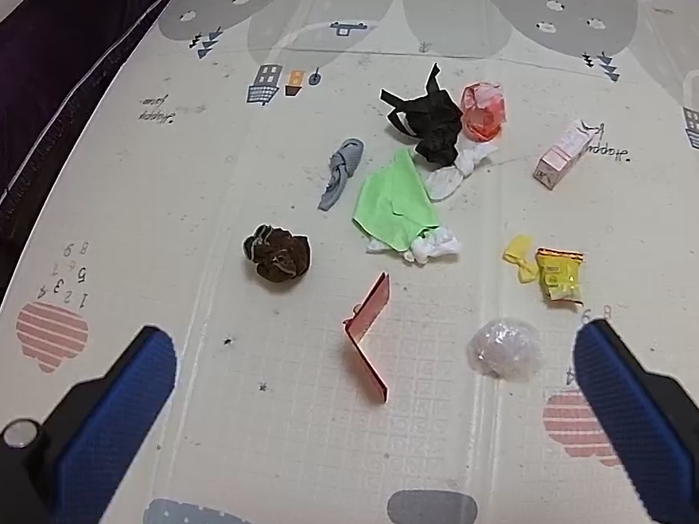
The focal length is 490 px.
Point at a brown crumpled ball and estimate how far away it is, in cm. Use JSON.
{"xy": [279, 255], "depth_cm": 59.5}
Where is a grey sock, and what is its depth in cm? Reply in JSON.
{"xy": [343, 172], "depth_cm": 71.7}
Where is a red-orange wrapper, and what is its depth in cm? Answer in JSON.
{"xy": [484, 110], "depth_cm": 72.8}
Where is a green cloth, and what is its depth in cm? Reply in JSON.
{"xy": [394, 202], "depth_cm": 69.7}
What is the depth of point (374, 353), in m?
0.587
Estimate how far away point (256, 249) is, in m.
0.598
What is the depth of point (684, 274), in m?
0.623
